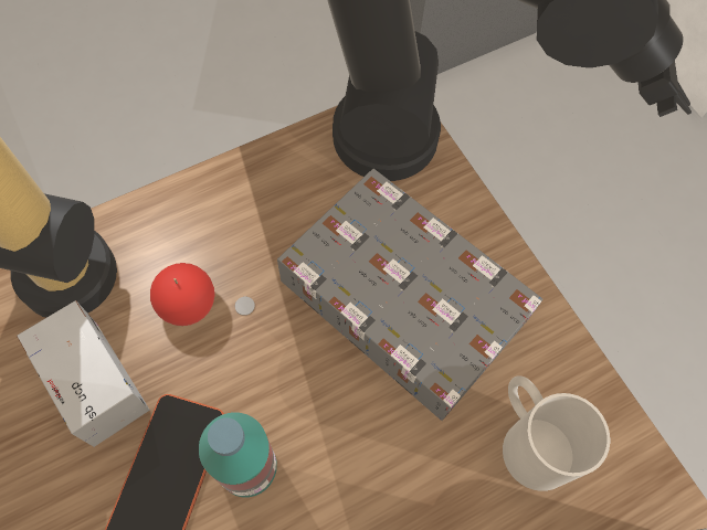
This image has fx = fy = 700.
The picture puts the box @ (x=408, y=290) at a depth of 0.765 m.
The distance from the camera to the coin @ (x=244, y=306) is 0.818 m.
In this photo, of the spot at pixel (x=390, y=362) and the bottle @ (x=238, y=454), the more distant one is the spot at pixel (x=390, y=362).
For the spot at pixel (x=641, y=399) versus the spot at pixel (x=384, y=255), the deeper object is the spot at pixel (x=641, y=399).
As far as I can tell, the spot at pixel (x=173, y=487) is 0.726 m from the camera.
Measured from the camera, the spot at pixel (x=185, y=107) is 1.917 m away.
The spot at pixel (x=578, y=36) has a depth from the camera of 0.653 m.
